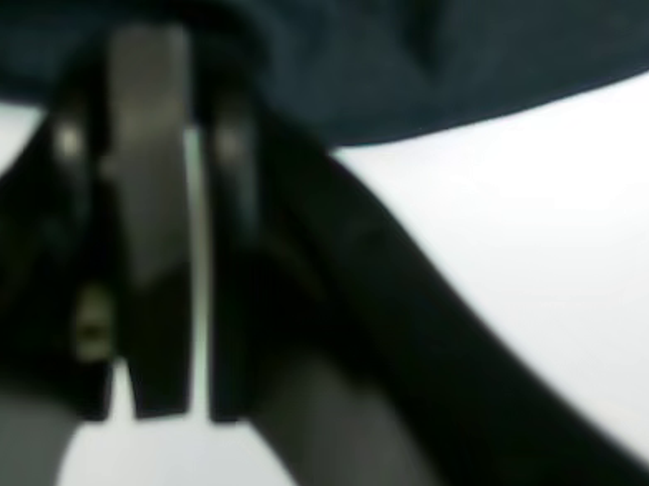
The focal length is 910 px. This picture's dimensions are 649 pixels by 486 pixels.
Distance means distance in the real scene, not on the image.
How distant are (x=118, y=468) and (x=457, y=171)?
0.265 feet

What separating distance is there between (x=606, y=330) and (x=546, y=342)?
0.53 inches

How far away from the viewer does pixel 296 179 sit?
0.09 metres

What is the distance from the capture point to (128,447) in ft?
0.53

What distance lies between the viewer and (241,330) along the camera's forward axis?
9.3 cm

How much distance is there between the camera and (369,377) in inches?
2.74

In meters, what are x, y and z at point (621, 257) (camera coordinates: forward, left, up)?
(0.189, -0.056, -0.002)

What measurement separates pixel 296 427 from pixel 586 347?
11.4 cm

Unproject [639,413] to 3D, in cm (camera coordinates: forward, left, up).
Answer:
(19.8, -6.2, -3.4)

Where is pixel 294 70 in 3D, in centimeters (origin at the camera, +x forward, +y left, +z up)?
(15.1, 0.5, 2.9)

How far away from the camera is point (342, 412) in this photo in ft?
0.25

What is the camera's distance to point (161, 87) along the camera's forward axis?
0.296ft

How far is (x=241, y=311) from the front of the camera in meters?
0.09

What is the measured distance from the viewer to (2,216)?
8.0 cm

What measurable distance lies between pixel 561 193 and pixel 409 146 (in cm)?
3.6

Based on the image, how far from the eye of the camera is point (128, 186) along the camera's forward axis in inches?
3.50
